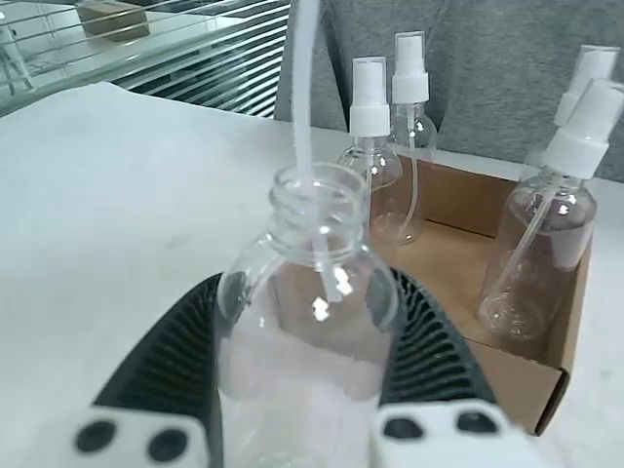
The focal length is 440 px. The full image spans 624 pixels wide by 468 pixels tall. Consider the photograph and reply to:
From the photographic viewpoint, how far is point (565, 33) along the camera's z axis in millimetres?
403

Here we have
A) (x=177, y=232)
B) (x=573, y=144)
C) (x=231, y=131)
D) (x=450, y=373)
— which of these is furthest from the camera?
(x=231, y=131)

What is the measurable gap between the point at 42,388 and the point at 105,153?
36.1 cm

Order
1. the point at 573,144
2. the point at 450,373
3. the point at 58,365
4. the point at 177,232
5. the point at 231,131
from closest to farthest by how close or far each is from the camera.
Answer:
the point at 450,373 → the point at 573,144 → the point at 58,365 → the point at 177,232 → the point at 231,131

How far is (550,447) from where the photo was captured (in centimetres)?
24.6

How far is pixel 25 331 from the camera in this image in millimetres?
322

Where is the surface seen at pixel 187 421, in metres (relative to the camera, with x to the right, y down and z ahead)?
(-0.023, 0.033, 0.077)

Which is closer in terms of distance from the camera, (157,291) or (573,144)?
(573,144)

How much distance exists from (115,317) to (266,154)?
28.3 cm

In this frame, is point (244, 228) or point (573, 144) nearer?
point (573, 144)

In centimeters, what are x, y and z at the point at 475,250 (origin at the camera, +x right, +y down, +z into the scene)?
(13.3, 1.4, 38.2)

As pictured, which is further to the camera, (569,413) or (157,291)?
(157,291)

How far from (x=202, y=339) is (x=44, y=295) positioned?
0.32 m

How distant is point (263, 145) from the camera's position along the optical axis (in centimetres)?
56.8

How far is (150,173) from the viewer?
0.52 meters

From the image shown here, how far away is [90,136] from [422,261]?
493 mm

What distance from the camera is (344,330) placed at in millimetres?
113

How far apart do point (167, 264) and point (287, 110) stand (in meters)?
0.30

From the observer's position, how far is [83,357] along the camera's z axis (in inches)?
11.90

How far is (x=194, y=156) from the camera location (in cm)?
55.0

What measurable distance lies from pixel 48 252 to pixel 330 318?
0.38 metres

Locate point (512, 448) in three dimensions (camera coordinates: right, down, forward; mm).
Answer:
(33, 37, 77)

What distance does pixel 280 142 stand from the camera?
573 millimetres
